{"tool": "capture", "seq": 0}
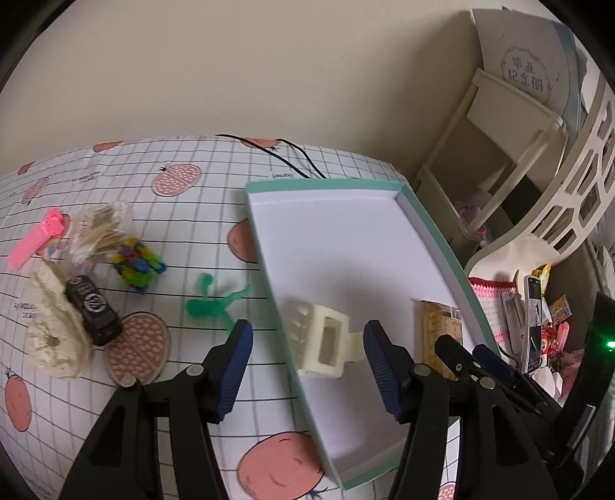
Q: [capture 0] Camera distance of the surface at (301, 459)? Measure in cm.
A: 13.4 cm
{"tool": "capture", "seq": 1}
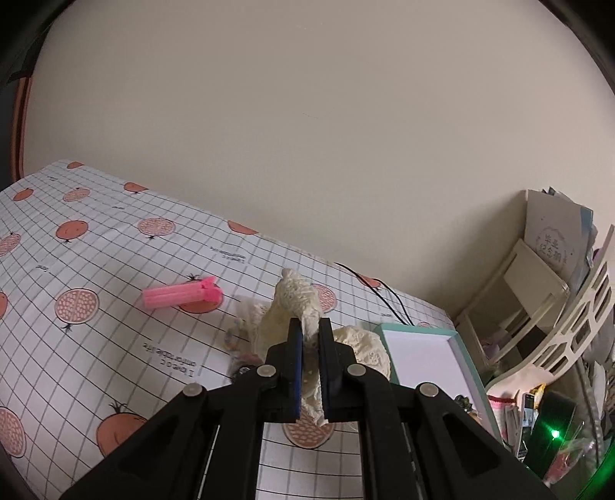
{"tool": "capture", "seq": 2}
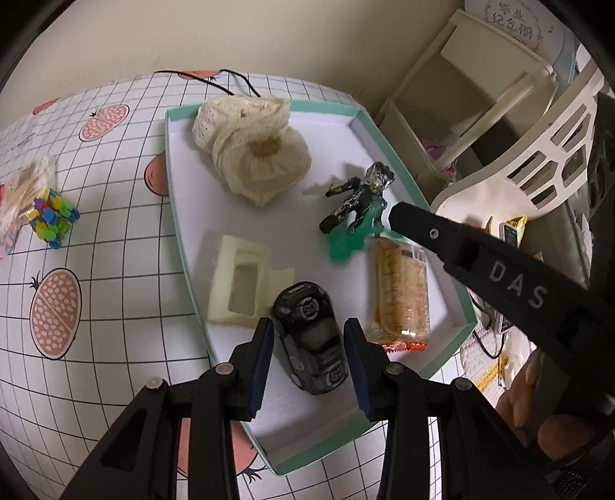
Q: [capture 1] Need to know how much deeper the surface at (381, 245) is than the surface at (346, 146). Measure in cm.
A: 10.8 cm
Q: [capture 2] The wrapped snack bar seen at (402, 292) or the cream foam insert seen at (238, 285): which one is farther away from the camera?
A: the wrapped snack bar
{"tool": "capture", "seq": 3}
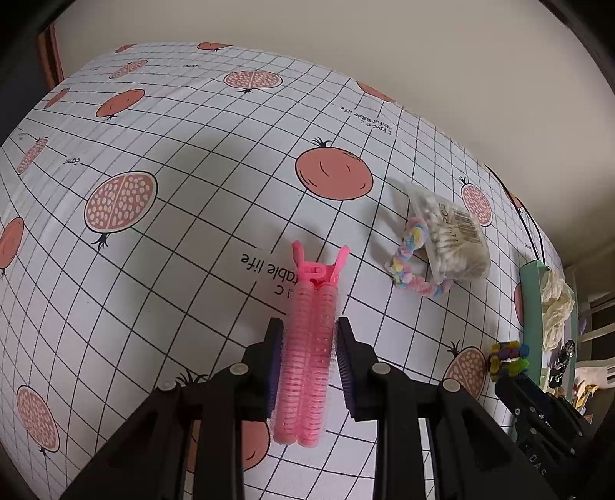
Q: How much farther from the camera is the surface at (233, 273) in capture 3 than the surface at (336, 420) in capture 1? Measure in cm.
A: 7.6 cm
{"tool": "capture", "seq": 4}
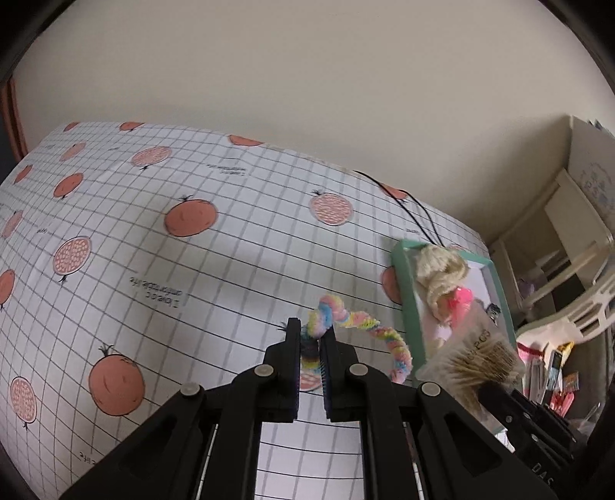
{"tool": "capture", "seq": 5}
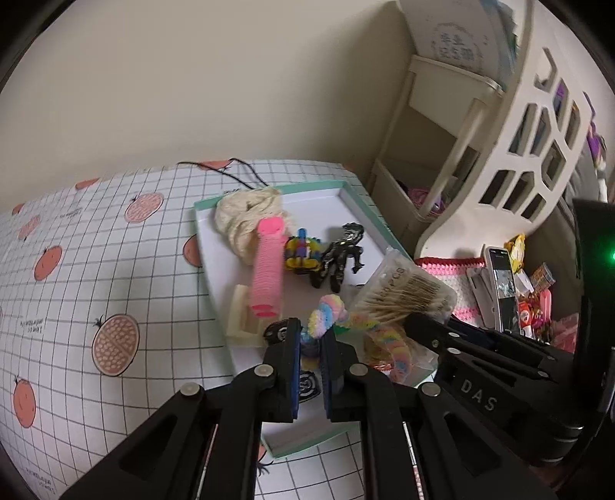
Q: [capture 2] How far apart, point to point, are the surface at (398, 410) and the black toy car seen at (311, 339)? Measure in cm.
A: 6.2 cm
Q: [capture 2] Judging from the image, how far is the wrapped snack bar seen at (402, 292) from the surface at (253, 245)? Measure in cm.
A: 11.5 cm
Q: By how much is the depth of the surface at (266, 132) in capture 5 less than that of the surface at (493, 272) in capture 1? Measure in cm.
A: 10.4 cm
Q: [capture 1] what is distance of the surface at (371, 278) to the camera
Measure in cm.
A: 56.0 cm
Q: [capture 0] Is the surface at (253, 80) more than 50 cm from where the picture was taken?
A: no
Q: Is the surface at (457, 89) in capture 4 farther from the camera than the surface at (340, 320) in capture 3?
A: yes
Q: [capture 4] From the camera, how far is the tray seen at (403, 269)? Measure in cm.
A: 28.1 cm
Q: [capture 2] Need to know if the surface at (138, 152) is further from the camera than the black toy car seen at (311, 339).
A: yes
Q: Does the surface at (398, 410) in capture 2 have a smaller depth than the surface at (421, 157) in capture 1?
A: yes
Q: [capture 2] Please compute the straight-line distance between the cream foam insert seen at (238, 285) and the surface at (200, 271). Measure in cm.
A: 3.8 cm
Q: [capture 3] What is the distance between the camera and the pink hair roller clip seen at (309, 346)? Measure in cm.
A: 10.7 cm
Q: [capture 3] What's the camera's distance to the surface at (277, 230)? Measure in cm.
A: 15.7 cm
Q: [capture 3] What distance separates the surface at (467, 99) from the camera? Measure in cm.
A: 23.5 cm
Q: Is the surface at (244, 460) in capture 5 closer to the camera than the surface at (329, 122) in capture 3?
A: yes
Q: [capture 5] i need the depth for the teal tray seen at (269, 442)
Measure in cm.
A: 15.5 cm
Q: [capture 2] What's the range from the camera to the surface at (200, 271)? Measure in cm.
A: 14.8 cm
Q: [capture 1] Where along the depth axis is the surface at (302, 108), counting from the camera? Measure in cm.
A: 37.1 cm
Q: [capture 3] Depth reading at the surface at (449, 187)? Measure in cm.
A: 22.5 cm
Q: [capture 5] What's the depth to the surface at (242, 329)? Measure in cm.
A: 18.6 cm
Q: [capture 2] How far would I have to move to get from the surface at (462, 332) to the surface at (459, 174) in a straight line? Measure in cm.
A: 44.4 cm
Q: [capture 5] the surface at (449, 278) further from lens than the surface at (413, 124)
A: no
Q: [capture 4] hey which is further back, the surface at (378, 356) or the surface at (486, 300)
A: the surface at (486, 300)
